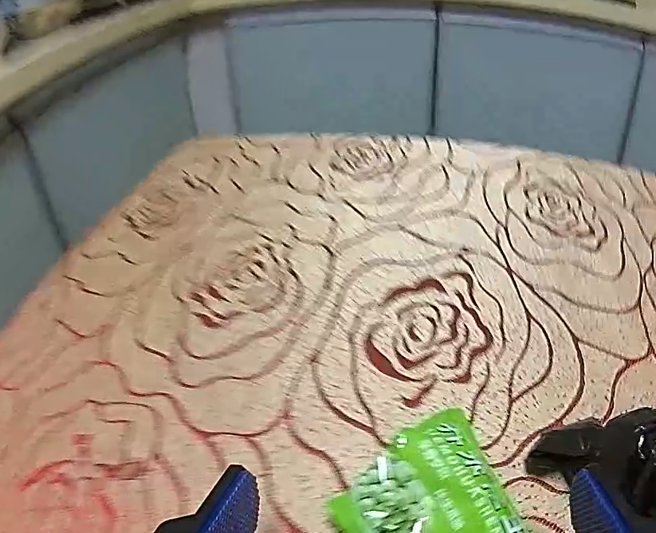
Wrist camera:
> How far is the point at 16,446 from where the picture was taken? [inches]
7.0
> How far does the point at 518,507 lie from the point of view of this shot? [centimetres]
13.9
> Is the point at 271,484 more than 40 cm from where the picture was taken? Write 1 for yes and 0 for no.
0
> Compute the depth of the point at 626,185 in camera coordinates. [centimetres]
31.0
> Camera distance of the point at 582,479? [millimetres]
96
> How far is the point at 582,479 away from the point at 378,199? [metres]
0.228
